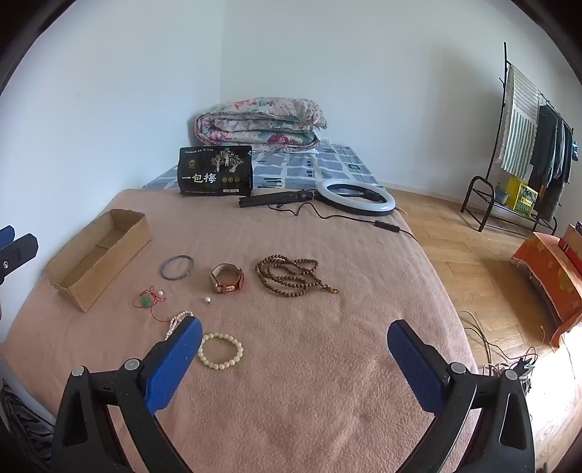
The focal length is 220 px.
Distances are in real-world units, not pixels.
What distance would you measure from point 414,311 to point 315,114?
108.9 cm

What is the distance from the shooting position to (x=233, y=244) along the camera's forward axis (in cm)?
45.3

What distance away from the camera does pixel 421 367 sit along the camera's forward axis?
6.8cm

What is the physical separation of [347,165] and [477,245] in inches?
41.55

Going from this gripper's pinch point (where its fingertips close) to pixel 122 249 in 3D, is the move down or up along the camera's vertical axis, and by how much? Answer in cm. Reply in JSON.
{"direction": "up", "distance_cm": 4.3}

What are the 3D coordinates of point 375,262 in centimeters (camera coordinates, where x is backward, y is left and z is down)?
(-42.8, -16.7, 1.9)

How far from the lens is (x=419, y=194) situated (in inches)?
67.61

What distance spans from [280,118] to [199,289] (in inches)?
41.28

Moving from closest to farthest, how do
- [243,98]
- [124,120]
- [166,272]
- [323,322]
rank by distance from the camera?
1. [323,322]
2. [166,272]
3. [124,120]
4. [243,98]

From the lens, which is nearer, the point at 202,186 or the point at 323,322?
the point at 323,322

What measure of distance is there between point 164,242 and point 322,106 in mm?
1505

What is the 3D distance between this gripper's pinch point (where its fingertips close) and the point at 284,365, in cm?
16.8

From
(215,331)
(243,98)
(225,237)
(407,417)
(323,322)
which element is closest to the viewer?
(407,417)

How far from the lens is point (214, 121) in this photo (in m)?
1.047

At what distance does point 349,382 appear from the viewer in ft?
0.788

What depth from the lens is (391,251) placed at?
1.504 ft

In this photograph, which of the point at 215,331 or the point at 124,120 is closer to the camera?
the point at 215,331

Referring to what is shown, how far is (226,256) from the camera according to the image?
423 millimetres

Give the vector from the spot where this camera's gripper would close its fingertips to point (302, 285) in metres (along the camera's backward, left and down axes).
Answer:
(-0.233, -0.015, 0.018)

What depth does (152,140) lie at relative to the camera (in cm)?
77.4

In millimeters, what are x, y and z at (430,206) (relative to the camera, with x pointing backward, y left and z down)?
(-1544, -1115, -378)

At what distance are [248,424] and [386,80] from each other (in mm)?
1953

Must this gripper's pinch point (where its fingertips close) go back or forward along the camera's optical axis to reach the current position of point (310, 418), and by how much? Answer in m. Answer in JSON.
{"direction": "forward", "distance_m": 0.074}

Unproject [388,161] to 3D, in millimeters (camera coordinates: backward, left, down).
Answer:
(-1602, -780, -749)

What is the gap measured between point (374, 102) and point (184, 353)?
1.839 metres

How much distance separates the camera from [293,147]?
1.167 metres

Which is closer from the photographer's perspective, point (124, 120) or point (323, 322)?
point (323, 322)
